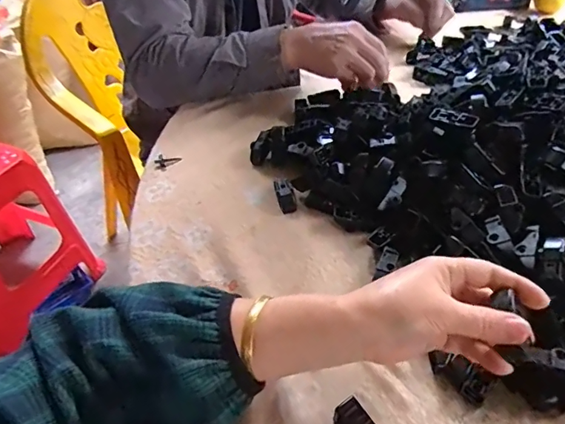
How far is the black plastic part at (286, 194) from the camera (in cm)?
49.7
